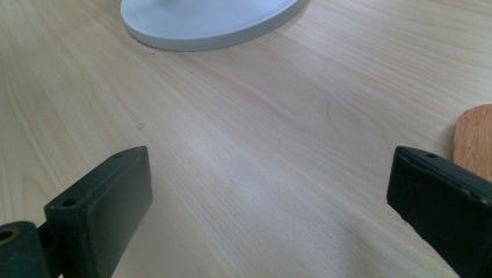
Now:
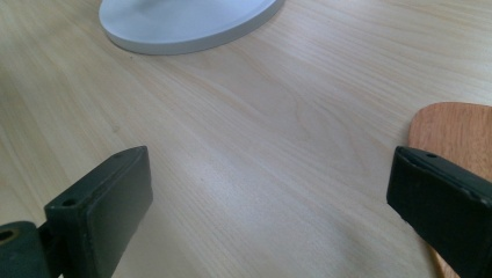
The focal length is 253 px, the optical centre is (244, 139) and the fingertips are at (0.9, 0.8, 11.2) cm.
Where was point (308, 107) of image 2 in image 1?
[340, 107]
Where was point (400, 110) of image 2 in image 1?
[441, 112]
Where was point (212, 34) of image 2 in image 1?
[238, 30]
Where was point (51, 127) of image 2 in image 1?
[75, 124]
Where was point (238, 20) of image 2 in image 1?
[263, 16]
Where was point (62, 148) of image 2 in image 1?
[86, 145]
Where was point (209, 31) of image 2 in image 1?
[234, 28]
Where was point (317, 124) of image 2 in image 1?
[350, 125]
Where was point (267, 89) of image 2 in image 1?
[296, 88]
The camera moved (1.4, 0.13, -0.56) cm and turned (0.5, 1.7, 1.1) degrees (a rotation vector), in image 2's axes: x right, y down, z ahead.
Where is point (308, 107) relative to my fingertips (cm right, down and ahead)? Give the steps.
Match in image 1: (340, 107)
Lens distortion: small
With the camera's turn undone = (340, 107) rotated by (-0.5, -1.7, -1.1) degrees = (331, 108)
Shift in x = 331 − 308 = 23 px
Pixels from centre = 331 − 244 = 87 px
Depth = (focal length × move right − pixels from centre × move ahead) ÷ shift = (253 × 1.4 − 87 × (-0.56)) ÷ 23 = (354.2 − (-48.72)) ÷ 23 = 402.92 ÷ 23 = 17.5 cm
Right of the camera = (x − centre x) × depth ÷ focal length = (308 − 244) × 17.5 ÷ 253 = 4.4 cm
Down from the camera = (y − centre y) × depth ÷ focal length = (107 − 139) × 17.5 ÷ 253 = -2.2 cm
Offset = (right, down, depth) − fingertips = (4.4, -2.2, 17.5) − (0.9, 0.8, 11.2) = (3.5, -3.0, 6.3) cm
If I closed now, would that point be between the fingertips? no
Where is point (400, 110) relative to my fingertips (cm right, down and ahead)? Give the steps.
Match in image 1: (441, 112)
Lens distortion: small
With the camera's turn undone = (441, 112) rotated by (-0.5, -1.7, -1.1) degrees = (429, 111)
Shift in x = 429 − 400 = 29 px
Pixels from centre = 429 − 244 = 185 px
Depth = (focal length × move right − pixels from centre × move ahead) ÷ shift = (253 × 1.4 − 185 × (-0.56)) ÷ 29 = (354.2 − (-103.6)) ÷ 29 = 457.8 ÷ 29 = 15.8 cm
Right of the camera ≈ 9.9 cm
Down from the camera ≈ -1.8 cm
Offset = (right, down, depth) − fingertips = (9.9, -1.8, 15.8) − (0.9, 0.8, 11.2) = (9.0, -2.6, 4.6) cm
If I closed now, would that point be between the fingertips? no
